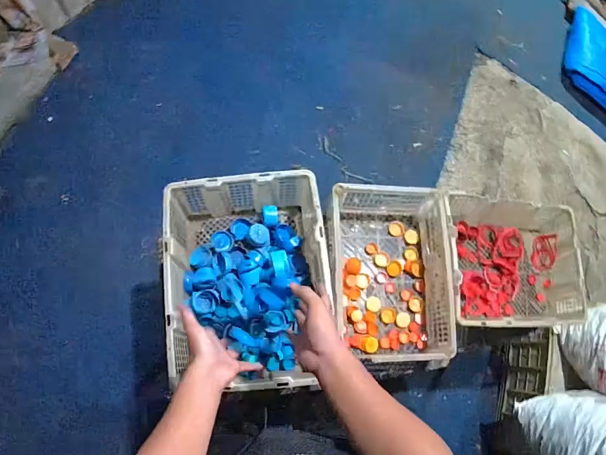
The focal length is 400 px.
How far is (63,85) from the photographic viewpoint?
1.62 meters

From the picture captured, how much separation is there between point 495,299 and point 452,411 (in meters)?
0.62

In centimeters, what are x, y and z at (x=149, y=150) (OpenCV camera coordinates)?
(-64.2, -34.4, 158.6)

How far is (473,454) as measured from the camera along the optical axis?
50.77 inches

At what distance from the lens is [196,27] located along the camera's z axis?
1831 millimetres

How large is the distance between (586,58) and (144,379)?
331.6cm

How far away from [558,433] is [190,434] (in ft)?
3.38

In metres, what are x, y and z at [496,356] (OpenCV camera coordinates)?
(0.776, 0.473, 1.364)

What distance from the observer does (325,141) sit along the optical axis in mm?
1692

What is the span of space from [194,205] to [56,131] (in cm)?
112.3

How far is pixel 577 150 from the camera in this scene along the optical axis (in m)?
1.79

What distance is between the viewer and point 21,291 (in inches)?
51.95

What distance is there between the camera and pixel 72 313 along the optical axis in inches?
52.61

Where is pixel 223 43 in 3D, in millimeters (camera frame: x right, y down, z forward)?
(-365, -932, 1802)

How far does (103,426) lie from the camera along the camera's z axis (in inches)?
47.63

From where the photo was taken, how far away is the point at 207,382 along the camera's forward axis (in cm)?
48.9
